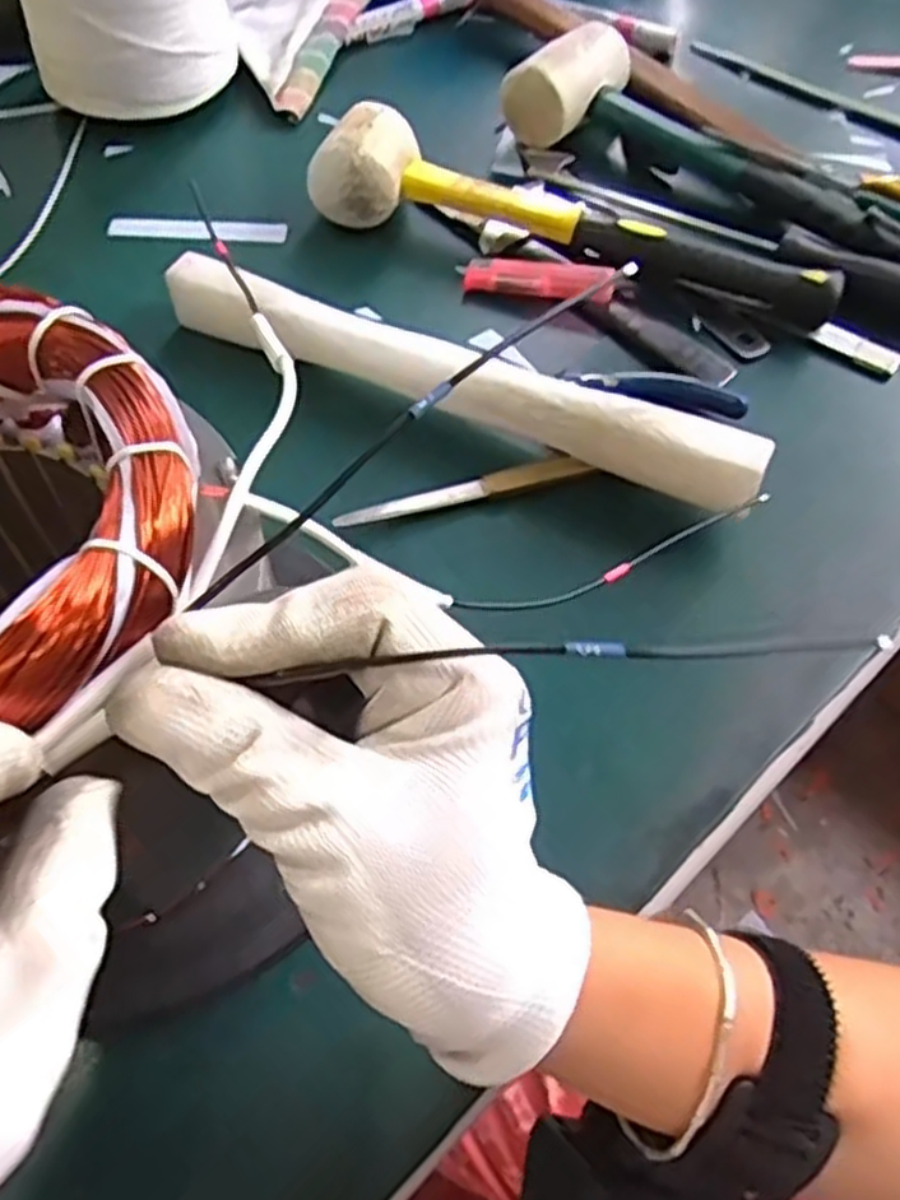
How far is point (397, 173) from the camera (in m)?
0.487
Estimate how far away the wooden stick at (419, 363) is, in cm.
44.2
